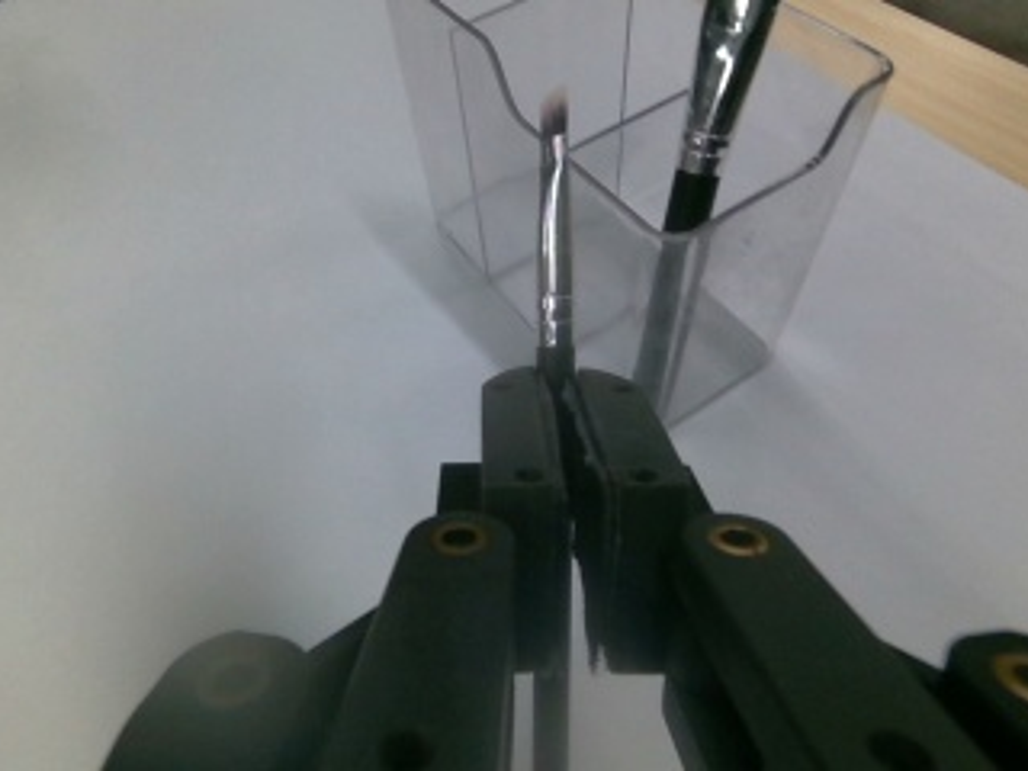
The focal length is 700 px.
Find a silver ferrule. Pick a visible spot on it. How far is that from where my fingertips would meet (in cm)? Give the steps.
Where the fingertips would meet: pixel (548, 424), depth ≈ 11.2 cm
Silver ferrule: pixel (727, 59), depth ≈ 16.1 cm
Forward = object depth - fingertip depth = 16.1 - 11.2 = 4.9 cm
Right of the fingertips ≈ 4.5 cm
Down from the fingertips ≈ -8.2 cm
Total distance = √(forward² + right² + down²) = √(4.9² + 4.5² + (-8.2)²) = 10.6 cm
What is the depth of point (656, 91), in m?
0.215
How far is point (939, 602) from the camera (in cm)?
17.7
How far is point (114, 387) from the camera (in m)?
0.242
